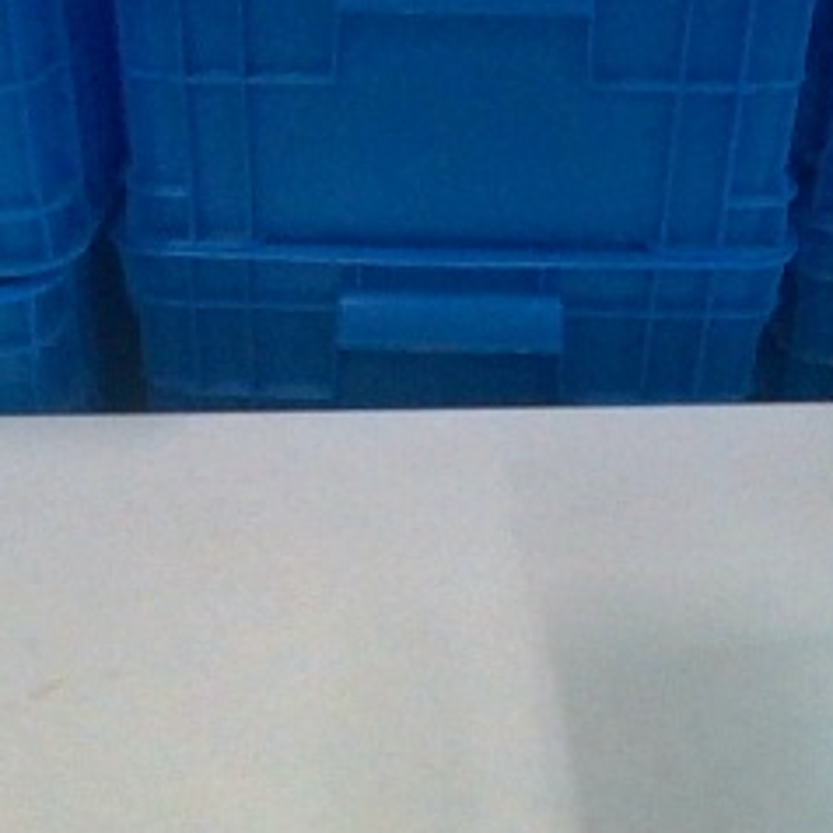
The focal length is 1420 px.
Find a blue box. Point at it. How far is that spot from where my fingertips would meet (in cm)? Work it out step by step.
Where the fingertips would meet: pixel (534, 716), depth ≈ 10.0 cm
Blue box: pixel (250, 327), depth ≈ 66.3 cm
Forward = object depth - fingertip depth = 66.3 - 10.0 = 56.3 cm
Right of the fingertips ≈ -8.4 cm
Down from the fingertips ≈ -5.5 cm
Total distance = √(forward² + right² + down²) = √(56.3² + (-8.4)² + (-5.5)²) = 57.2 cm
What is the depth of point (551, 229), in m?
0.637
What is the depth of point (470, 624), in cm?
49.4
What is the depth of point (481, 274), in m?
0.642
